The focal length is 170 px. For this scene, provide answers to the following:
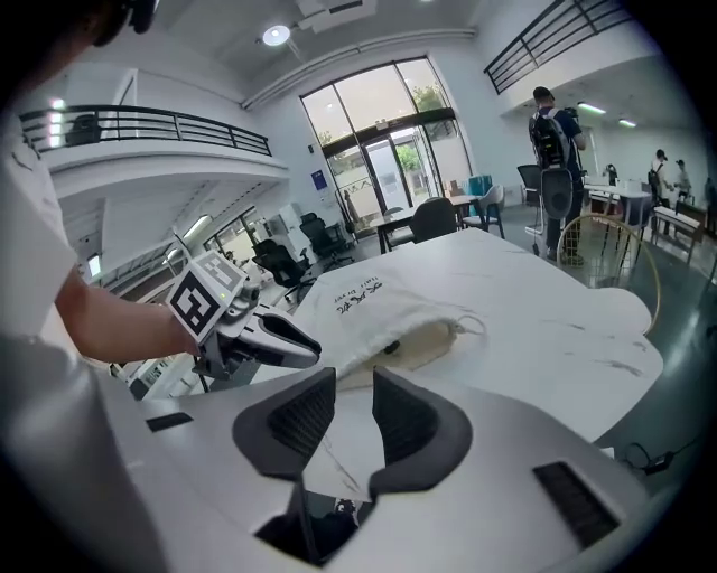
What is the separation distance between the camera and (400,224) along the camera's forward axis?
155.7 cm

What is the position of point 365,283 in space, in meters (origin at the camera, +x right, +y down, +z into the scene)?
(0.022, 0.001, 0.374)

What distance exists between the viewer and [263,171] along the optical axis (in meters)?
3.063

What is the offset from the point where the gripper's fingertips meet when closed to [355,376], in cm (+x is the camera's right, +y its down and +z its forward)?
(0.7, 9.3, 13.9)

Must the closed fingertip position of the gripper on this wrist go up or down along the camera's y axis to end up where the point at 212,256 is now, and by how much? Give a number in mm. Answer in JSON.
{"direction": "up", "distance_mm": 86}

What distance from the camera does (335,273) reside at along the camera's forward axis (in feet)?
2.399

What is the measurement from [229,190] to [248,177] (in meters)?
1.075

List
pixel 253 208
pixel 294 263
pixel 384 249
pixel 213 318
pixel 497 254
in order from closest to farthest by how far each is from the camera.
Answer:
pixel 213 318
pixel 497 254
pixel 384 249
pixel 294 263
pixel 253 208

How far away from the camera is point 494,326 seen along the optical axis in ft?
0.722

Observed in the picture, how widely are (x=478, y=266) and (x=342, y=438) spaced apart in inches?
17.63

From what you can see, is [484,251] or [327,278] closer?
[484,251]

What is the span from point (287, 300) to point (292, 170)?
3.533 metres

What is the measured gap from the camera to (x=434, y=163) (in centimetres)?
360.6

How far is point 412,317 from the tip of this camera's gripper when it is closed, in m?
0.152

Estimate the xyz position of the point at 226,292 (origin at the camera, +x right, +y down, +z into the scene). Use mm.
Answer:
(-140, 10, 158)

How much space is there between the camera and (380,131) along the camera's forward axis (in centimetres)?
342.9

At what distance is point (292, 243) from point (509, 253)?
4729 mm

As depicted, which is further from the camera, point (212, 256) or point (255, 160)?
point (255, 160)

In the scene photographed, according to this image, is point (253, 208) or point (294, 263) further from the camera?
point (253, 208)

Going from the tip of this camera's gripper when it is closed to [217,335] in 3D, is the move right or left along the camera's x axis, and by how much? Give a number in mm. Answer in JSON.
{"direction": "left", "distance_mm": 142}

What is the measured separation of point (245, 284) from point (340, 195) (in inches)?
183.00

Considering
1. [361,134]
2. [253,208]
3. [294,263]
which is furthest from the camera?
[253,208]

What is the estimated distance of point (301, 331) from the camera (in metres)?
0.239

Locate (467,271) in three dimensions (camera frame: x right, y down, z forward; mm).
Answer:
(274, -29, 371)

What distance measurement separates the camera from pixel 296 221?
165.96 inches

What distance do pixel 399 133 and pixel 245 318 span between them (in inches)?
206.52

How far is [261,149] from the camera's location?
3.325 m
